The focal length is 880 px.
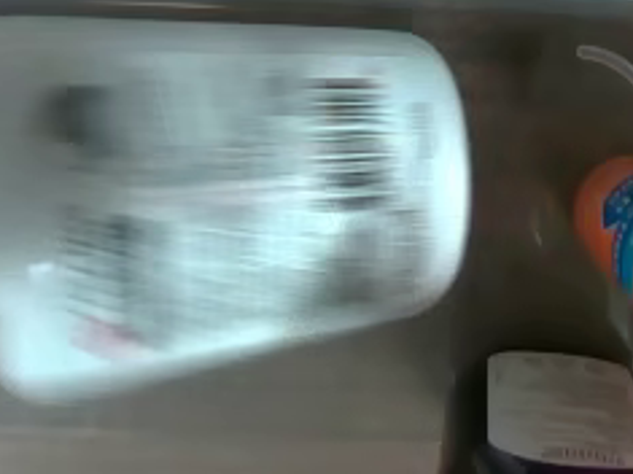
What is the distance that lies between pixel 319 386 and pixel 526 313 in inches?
2.30

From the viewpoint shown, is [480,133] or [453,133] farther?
[480,133]

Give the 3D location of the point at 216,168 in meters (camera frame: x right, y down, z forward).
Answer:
(-0.014, -0.010, 0.141)

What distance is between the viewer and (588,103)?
205 millimetres

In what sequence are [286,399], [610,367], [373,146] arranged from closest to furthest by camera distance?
[373,146]
[610,367]
[286,399]

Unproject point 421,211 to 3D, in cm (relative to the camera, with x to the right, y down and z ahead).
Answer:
(1.7, -0.4, 14.0)

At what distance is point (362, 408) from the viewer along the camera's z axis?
234 millimetres

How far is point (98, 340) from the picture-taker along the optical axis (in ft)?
0.50

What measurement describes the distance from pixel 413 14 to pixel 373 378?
9.3 cm

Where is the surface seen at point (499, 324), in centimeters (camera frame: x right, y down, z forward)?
(4.8, 2.3, 22.2)

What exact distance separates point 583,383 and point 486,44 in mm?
83

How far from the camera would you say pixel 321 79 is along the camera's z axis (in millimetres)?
138

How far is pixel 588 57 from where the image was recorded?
20.3 cm

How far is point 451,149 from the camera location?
0.14 metres

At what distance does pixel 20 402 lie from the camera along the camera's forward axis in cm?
25.2

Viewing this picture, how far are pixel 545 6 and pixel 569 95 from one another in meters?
0.02

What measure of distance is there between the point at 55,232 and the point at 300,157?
0.04 meters

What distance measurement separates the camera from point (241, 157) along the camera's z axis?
14.0 centimetres

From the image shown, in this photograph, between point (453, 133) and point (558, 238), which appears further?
point (558, 238)

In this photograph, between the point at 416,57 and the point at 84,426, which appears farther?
the point at 84,426

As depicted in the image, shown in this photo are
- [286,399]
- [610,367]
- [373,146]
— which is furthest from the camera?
[286,399]

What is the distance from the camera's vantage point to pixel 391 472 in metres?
0.24
